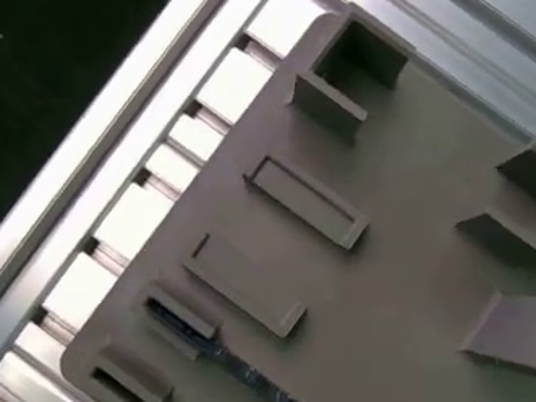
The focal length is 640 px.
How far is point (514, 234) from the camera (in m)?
0.255
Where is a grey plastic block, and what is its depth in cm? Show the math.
Location: (216, 260)
Edges: (196, 246), (297, 320)
Span in pixels = sqrt((297 - 196)^2 + (320 - 246)^2) = 125 px
Actual span ≈ 5.4 cm
Distance from the camera = focal length * actual span / span in pixels = 640 * 5.4 / 125 = 27.6 cm
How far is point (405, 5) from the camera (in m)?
0.306
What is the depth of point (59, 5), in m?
1.128
